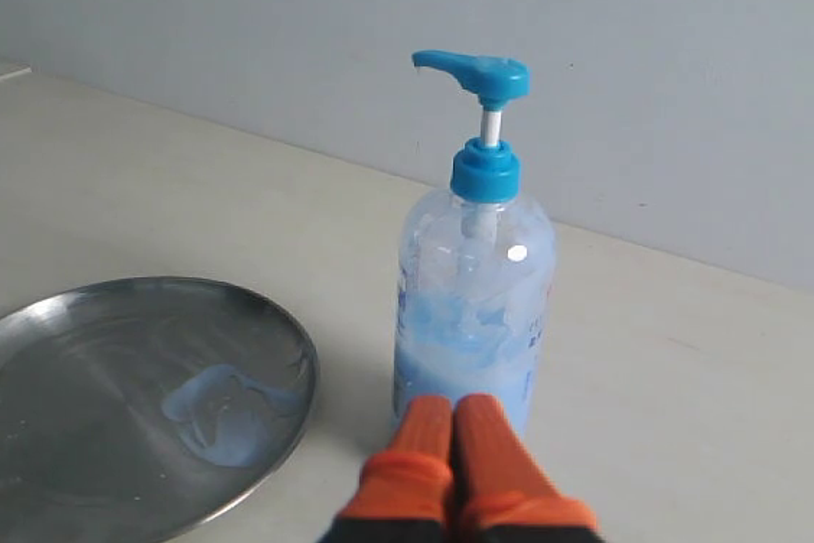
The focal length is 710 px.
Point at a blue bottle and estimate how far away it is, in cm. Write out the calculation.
Position in the image: (474, 296)
Endpoints: (401, 238), (555, 246)
Span in pixels = √((555 - 401)² + (246 - 238)²) = 154 px
Actual span ≈ 8.3 cm
Depth = focal length · actual span / span in pixels = 710 · 8.3 / 154 = 38.3 cm
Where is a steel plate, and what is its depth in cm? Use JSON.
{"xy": [71, 497], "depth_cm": 42.9}
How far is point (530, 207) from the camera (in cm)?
37.9
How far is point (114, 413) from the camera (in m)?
0.486
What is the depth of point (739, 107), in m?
0.615
